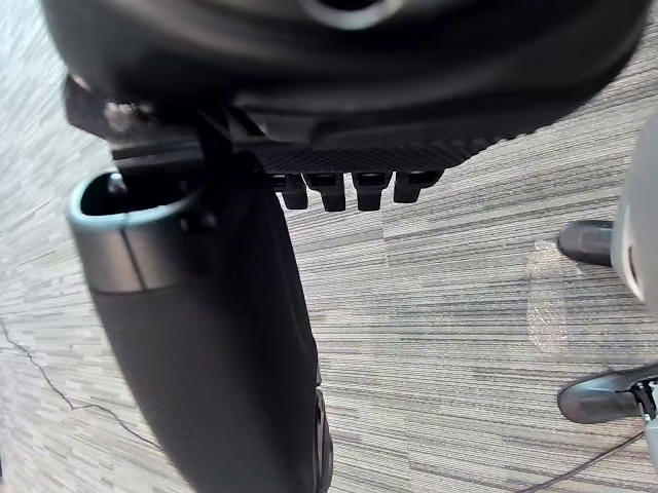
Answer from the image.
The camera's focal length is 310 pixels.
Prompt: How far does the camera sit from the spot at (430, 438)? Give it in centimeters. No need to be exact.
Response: 64 centimeters

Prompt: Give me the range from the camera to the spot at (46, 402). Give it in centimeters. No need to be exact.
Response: 170 centimeters

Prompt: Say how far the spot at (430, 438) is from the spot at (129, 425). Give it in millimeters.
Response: 1230 millimeters

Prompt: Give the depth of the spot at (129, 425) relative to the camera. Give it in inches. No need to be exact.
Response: 49 inches

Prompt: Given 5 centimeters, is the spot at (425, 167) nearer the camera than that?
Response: no

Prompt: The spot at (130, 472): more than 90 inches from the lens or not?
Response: no

